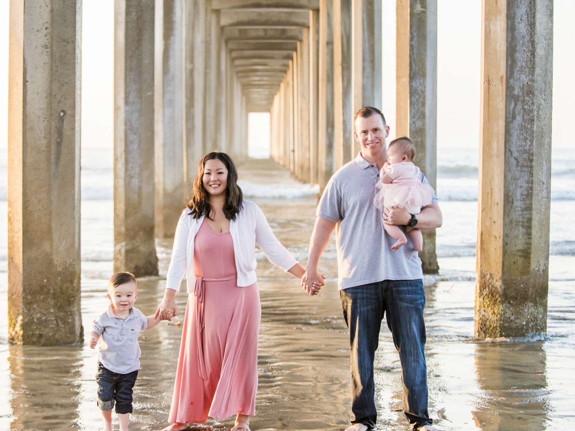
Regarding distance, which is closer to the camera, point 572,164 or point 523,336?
point 523,336

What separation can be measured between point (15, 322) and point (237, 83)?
4030 cm

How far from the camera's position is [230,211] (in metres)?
3.77

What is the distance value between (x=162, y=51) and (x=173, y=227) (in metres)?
3.13

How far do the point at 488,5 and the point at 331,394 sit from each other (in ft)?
10.2

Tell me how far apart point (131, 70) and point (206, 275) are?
5.47 metres

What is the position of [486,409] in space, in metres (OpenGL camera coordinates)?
(1.06, -1.03, -4.13)

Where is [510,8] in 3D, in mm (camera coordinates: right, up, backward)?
(1589, 1477, -5494)

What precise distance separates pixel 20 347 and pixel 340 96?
1044 centimetres

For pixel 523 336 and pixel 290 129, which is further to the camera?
pixel 290 129

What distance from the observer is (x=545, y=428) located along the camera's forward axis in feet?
12.4

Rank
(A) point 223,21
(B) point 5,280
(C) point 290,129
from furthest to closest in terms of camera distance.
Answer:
1. (C) point 290,129
2. (A) point 223,21
3. (B) point 5,280

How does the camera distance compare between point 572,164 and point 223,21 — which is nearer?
point 223,21

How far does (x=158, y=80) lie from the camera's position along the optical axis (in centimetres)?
1221

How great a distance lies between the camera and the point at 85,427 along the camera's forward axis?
3802 mm

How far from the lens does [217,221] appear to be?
381 cm

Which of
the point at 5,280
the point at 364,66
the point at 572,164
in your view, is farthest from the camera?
the point at 572,164

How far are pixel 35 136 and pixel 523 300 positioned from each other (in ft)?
12.1

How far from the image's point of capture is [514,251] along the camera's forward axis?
5.59 m

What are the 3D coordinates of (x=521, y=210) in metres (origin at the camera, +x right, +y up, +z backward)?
(1.68, 0.04, -5.56)

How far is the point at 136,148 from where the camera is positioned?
879 centimetres

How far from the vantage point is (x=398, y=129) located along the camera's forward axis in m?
8.84

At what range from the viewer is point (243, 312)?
3.78m
